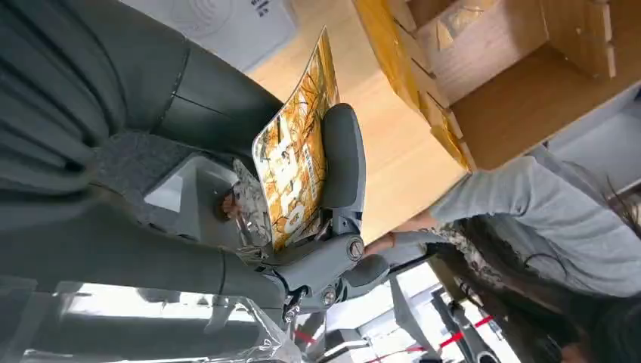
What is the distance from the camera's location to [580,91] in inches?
8.55

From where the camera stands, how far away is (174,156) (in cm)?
122.7

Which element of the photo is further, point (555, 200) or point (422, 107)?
point (555, 200)

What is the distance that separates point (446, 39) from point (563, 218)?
1.520 feet

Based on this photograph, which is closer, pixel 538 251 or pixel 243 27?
pixel 243 27

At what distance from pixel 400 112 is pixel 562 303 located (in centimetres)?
56.7

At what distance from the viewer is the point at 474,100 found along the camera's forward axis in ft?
0.82

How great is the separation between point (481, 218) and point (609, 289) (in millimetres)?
229

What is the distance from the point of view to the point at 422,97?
0.710ft

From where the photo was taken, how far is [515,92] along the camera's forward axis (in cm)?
23.7

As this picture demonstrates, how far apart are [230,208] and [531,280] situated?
96.0 cm

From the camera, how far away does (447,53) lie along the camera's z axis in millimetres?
229

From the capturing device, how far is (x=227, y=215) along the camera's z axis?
1.27 metres

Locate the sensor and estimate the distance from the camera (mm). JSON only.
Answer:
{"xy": [220, 26], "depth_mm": 188}

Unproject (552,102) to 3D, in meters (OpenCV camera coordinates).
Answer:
(0.159, -0.056, 0.223)

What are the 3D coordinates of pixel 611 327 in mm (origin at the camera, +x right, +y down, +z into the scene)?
(498, 247, 556)

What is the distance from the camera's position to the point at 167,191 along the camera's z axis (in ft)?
4.31
